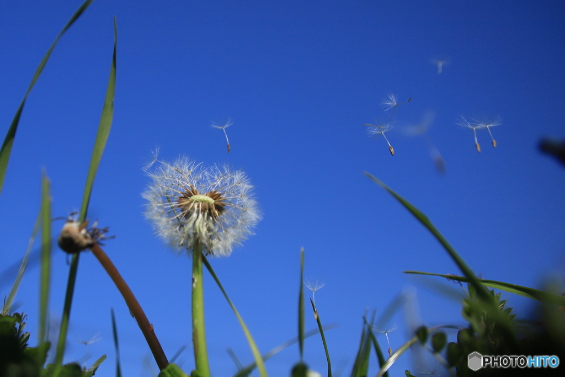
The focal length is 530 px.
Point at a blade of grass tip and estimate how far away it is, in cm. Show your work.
Pixel: (88, 192)
Edge pixels: (56, 373), (116, 22)
Size in pixels = √((116 − 56)² + (373 − 22)²) = 356 px
Actual size ≈ 13.5 cm
Depth = focal length × actual size / size in pixels = 530 × 13.5 / 356 = 20.1 cm
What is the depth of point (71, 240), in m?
0.184
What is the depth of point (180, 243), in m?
0.273
